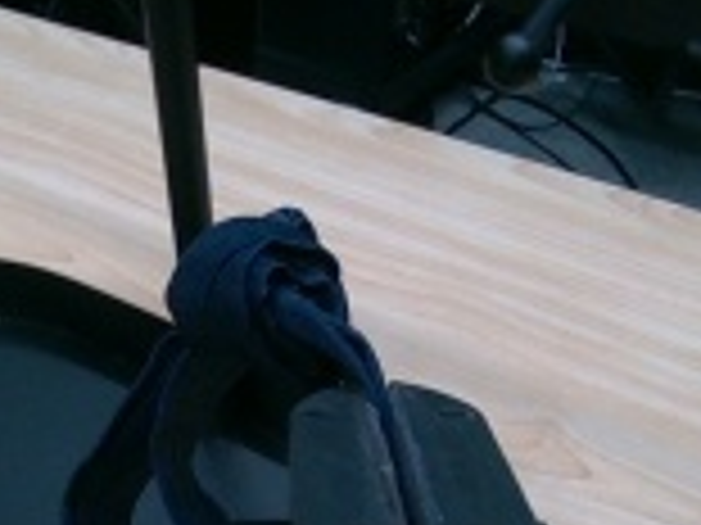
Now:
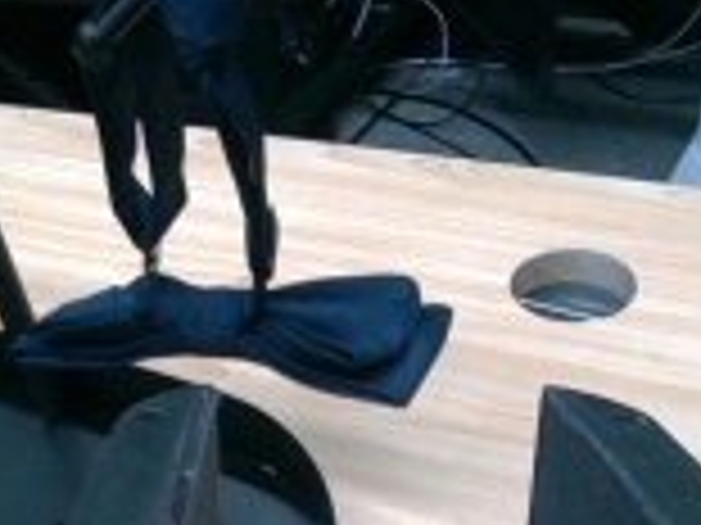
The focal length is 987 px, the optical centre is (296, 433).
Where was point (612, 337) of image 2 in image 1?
out of view
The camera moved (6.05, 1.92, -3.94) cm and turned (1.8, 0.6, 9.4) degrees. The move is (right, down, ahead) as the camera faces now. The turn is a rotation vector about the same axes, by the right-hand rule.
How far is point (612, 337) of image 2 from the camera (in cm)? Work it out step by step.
Match in image 1: out of view, so can't triangulate
Depth ~ 37.2 cm
